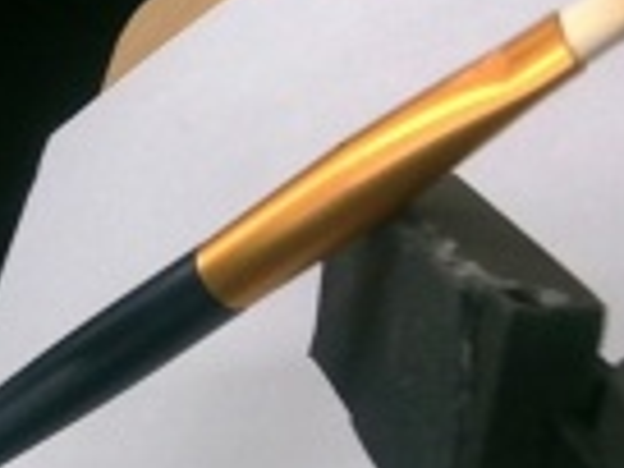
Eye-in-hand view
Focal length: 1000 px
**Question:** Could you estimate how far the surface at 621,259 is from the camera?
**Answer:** From the lens, the surface at 621,259 is about 9.0 in away.

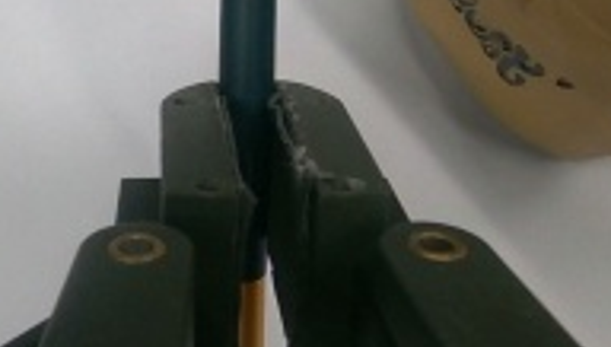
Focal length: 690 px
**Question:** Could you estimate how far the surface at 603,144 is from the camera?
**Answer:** From the lens, the surface at 603,144 is about 6.4 in away.

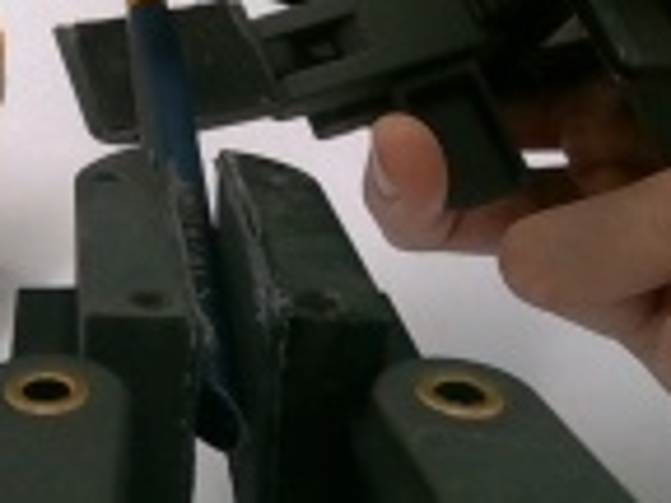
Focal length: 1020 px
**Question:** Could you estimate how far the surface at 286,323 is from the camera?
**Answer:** From the lens, the surface at 286,323 is about 3.2 in away.

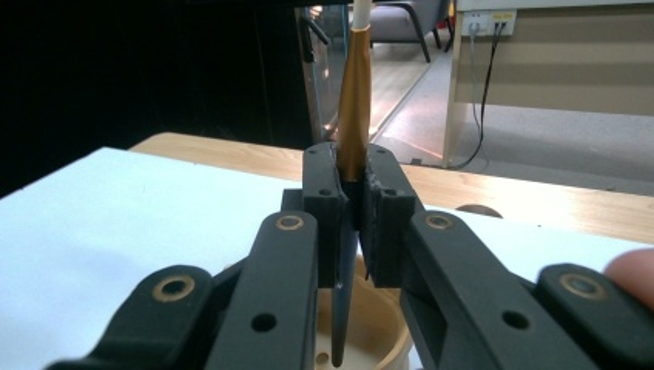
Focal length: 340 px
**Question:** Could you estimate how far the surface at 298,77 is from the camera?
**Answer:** From the lens, the surface at 298,77 is about 56.1 in away.

